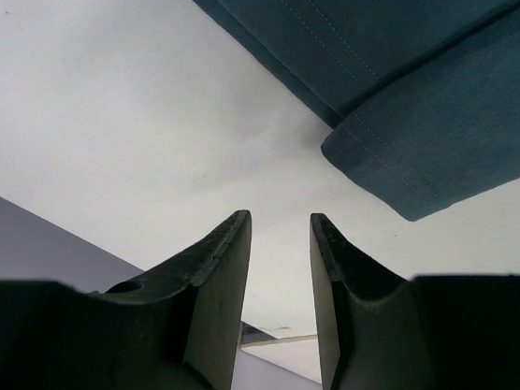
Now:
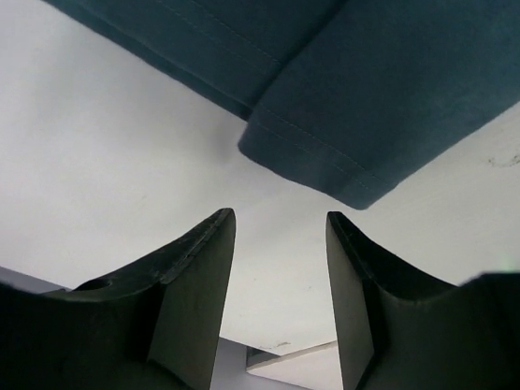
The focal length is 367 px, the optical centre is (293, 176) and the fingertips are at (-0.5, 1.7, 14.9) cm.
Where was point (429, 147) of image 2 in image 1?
[496, 177]
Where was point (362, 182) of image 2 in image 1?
[422, 197]
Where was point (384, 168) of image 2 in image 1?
[447, 189]
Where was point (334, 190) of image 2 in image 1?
[394, 200]
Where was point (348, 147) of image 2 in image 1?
[422, 165]
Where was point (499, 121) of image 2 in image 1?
out of view
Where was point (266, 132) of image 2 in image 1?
[353, 141]
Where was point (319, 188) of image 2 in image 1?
[382, 197]
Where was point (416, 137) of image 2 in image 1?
[487, 168]
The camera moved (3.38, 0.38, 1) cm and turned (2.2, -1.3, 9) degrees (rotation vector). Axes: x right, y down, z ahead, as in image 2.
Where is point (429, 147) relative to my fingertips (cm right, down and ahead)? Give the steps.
Match in image 1: (496, 177)
Lens distortion: small
With the camera's turn undone = (496, 177) rotated by (-2.2, 1.3, -9) degrees = (506, 158)
Parallax in x = 506 - 429 = 77 px
Pixels from centre = 506 - 293 = 213 px
Depth = (focal length · move right - pixels from centre · move ahead) / parallax = (367 · 3.38 - 213 · 1) / 77 = (1240.46 - 213) / 77 = 1027.46 / 77 = 13.3 cm
Right of the camera = (x - centre x) · depth / focal length = (429 - 293) · 13.3 / 367 = 4.9 cm
Down from the camera = (y - centre y) · depth / focal length = (147 - 176) · 13.3 / 367 = -1.1 cm
From the fingertips = (right, down, depth) - fingertips = (4.9, -1.1, 13.3) - (-0.5, 1.7, 14.9) = (5.4, -2.8, -1.6) cm
Between the fingers? no
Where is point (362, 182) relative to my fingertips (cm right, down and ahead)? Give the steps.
Match in image 1: (422, 197)
Lens distortion: small
With the camera's turn undone = (422, 197) rotated by (-2.2, 1.3, -9) degrees = (434, 190)
Parallax in x = 434 - 362 = 72 px
Pixels from centre = 434 - 293 = 141 px
Depth = (focal length · move right - pixels from centre · move ahead) / parallax = (367 · 3.38 - 141 · 1) / 72 = (1240.46 - 141) / 72 = 1099.46 / 72 = 15.3 cm
Right of the camera = (x - centre x) · depth / focal length = (362 - 293) · 15.3 / 367 = 2.9 cm
Down from the camera = (y - centre y) · depth / focal length = (182 - 176) · 15.3 / 367 = 0.3 cm
From the fingertips = (right, down, depth) - fingertips = (2.9, 0.3, 15.3) - (-0.5, 1.7, 14.9) = (3.4, -1.4, 0.4) cm
Between the fingers? maybe
